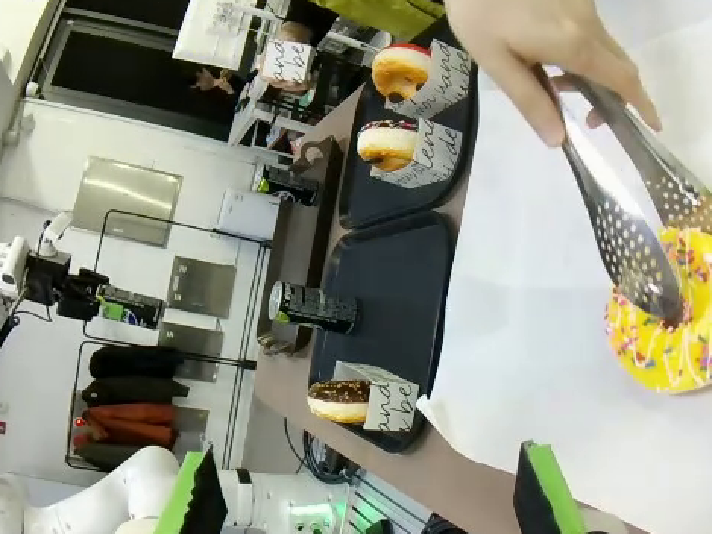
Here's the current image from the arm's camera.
Please report the distance between the lens and the spot at <107, 134>.

379.4 centimeters.

Find which of the white paper sheet seen at <536, 310> and the spot at <368, 524> lies farther from the camera.

The spot at <368, 524>.

Tell me the distance from the viewpoint to the yellow sprinkled donut seen at <676, 316>.

25.3 centimeters.

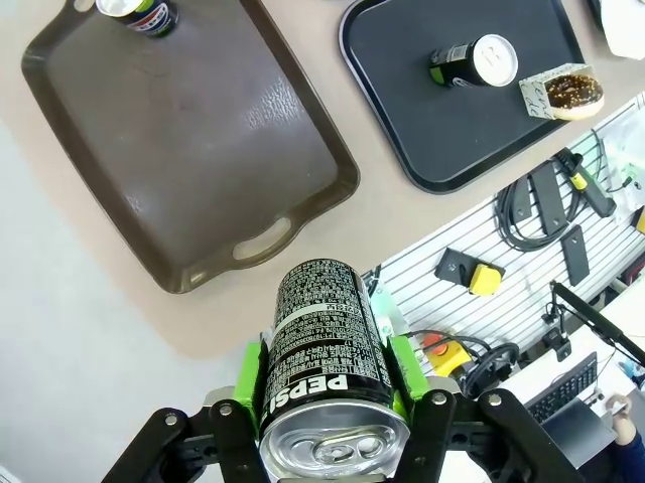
Please report the distance between the lens and the chocolate donut seen at <566, 91>.

35.6 centimeters.

Find which of the spot at <437, 85> and the black Pepsi can seen at <325, 343> lies farther from the camera.

The spot at <437, 85>.

Tell me the distance from the viewpoint to the spot at <432, 468>.

7.9 centimeters.

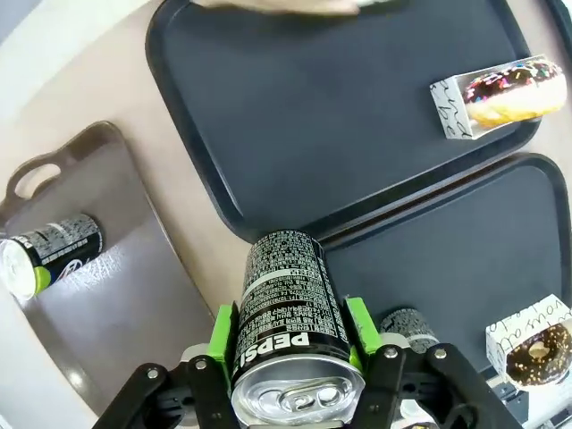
Please report the distance between the lens and the spot at <104, 91>.

25.9 centimeters.

Find which of the Pepsi can seen at <288, 308> and the spot at <534, 164> lies farther from the camera.

The spot at <534, 164>.

Tell me the distance from the viewpoint to the spot at <478, 172>.

27.0 centimeters.

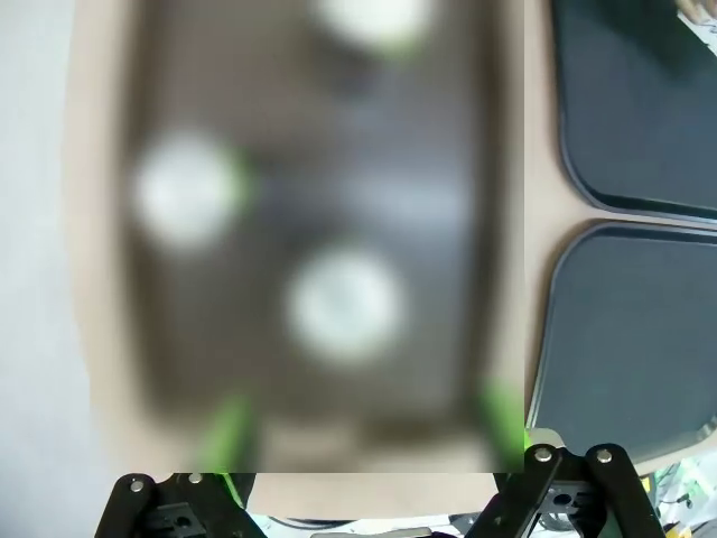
Please report the distance between the lens and the cans seen at <342, 304>.

30.7 centimeters.

Find which of the spot at <561, 411> and the spot at <123, 184> lies farther from the camera.

The spot at <561, 411>.

Tell me the distance from the viewpoint to the spot at <183, 270>.

29.5 centimeters.

